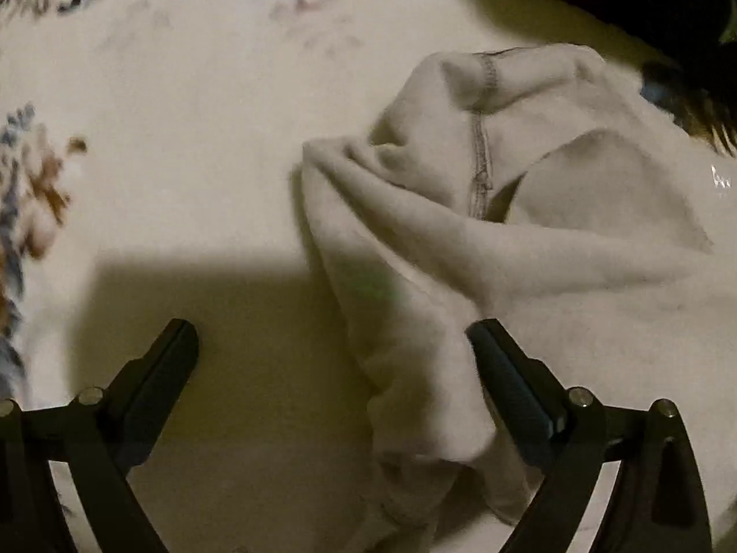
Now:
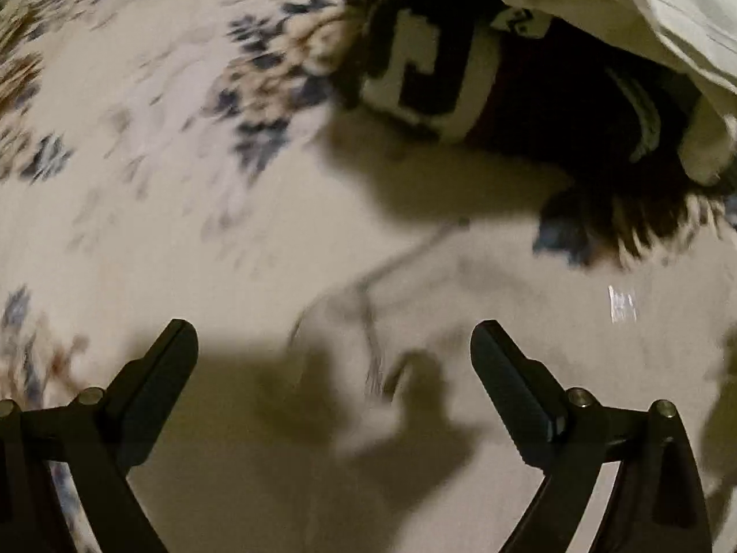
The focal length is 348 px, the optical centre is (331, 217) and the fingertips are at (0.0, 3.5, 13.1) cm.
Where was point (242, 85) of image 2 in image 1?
out of view
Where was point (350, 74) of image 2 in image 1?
out of view
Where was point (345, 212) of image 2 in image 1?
[444, 10]
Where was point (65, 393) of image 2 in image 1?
[44, 210]
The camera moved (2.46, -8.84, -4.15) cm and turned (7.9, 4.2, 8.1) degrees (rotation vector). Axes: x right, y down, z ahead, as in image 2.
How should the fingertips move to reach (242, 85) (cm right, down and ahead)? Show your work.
Same point in image 1: out of view, so can't triangulate
Estimated depth ≈ 26.7 cm
Right of the camera ≈ -7.4 cm
Down from the camera ≈ -10.9 cm
Offset = (right, down, depth) - fingertips = (-7.4, -10.9, 26.7) - (0.0, 3.5, 13.1) = (-7.4, -14.4, 13.6) cm
Between the fingers? no
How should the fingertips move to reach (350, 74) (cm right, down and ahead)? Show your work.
Same point in image 1: out of view, so can't triangulate
Estimated depth ≈ 25.9 cm
Right of the camera ≈ 1.5 cm
Down from the camera ≈ -11.3 cm
Offset = (right, down, depth) - fingertips = (1.5, -11.3, 25.9) - (0.0, 3.5, 13.1) = (1.5, -14.8, 12.8) cm
Between the fingers? no
